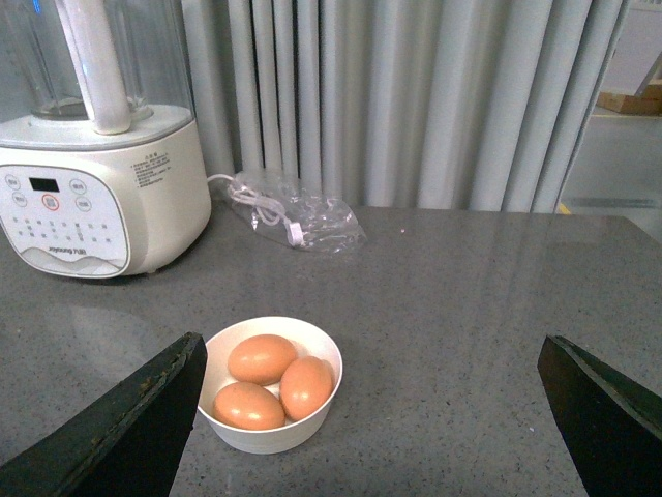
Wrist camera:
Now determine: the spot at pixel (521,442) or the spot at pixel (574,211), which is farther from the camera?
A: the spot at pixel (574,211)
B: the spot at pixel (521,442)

A

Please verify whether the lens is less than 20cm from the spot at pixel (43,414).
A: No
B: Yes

A

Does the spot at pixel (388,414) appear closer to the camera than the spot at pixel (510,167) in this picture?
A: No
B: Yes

B

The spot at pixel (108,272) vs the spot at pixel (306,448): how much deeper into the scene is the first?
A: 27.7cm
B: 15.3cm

B

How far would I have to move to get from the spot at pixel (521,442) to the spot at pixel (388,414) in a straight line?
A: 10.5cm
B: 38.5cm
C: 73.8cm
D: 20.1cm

A

